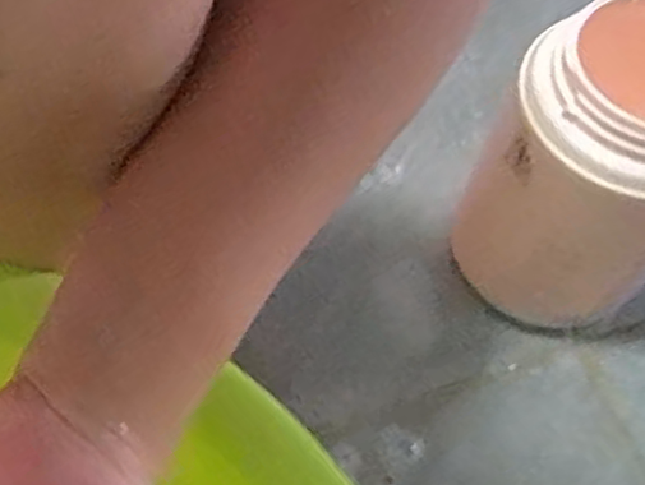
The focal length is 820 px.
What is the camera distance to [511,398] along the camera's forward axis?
53.6 cm

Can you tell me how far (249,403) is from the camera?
32.6cm

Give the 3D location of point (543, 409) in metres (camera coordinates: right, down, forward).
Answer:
(0.137, 0.106, 0.533)

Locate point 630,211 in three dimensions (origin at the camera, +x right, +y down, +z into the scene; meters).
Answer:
(0.146, -0.014, 0.419)

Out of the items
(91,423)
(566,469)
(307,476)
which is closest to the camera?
(91,423)

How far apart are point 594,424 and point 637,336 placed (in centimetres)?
6.5

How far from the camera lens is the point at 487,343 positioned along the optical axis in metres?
0.552

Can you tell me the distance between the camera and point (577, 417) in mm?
532

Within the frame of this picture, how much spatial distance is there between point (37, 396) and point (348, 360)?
32.3 centimetres

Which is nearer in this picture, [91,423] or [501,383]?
[91,423]

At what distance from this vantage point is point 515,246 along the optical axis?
1.647ft

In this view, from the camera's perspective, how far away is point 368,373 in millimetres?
534

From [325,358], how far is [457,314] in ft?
0.316

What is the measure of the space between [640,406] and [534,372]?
6.6 cm

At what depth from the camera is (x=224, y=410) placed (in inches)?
12.98

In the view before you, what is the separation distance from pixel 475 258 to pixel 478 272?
10mm

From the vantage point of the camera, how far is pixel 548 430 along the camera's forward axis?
1.715 ft

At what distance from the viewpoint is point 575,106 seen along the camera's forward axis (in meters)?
0.428

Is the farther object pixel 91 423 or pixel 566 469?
pixel 566 469

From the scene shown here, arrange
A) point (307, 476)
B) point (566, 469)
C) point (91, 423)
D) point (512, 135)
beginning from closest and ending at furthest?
point (91, 423) < point (307, 476) < point (512, 135) < point (566, 469)

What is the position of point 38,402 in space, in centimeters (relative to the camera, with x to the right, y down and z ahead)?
(-8.4, 4.8, 23.4)

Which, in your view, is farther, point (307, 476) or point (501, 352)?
point (501, 352)

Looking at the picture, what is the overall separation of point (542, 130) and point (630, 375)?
0.199 metres
